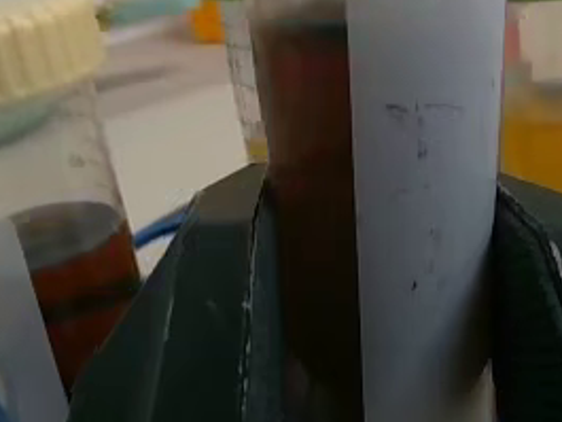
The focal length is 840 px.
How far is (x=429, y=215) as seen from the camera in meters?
0.079

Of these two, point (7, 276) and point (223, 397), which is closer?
point (223, 397)

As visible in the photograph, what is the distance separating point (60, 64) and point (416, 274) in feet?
0.271

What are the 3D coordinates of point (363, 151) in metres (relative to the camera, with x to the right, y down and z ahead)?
(0.008, -0.006, 0.077)

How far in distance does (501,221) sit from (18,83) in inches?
3.41

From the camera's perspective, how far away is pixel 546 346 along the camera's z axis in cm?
7.1

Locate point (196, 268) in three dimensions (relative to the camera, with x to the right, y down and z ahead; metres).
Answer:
(-0.007, 0.005, 0.074)

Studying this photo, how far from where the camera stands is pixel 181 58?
1.970 ft

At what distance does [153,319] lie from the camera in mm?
69

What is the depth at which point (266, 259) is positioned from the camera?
0.267 feet

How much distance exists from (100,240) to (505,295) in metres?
0.092

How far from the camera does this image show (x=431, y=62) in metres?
0.074

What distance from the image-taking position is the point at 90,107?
15.1 centimetres

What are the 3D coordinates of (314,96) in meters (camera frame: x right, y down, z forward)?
(0.003, -0.011, 0.077)

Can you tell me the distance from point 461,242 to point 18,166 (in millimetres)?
89

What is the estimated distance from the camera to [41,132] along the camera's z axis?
0.468 ft

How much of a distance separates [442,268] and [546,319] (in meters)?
0.013

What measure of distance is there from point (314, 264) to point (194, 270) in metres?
0.015

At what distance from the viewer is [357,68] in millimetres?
74
